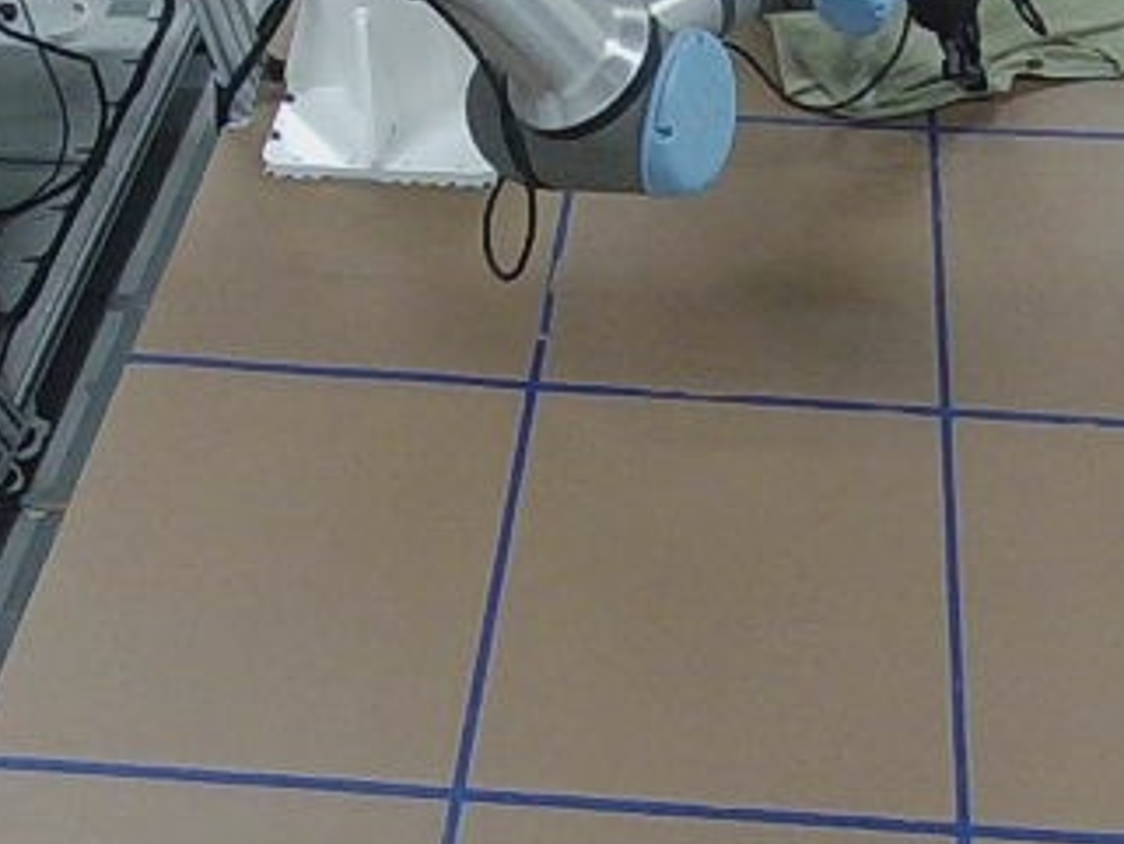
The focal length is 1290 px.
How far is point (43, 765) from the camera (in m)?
1.031
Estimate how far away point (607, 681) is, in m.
1.078
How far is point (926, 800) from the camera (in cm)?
101.9
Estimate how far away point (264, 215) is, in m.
1.385
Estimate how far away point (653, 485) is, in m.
1.185
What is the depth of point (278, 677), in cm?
108.0
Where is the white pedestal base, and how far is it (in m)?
(390, 99), 1.405 m
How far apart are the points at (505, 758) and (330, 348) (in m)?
0.470
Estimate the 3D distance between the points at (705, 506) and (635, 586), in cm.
10.3
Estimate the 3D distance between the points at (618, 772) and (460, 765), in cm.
12.6
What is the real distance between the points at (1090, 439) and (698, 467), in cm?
37.1
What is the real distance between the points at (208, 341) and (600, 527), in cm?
45.2
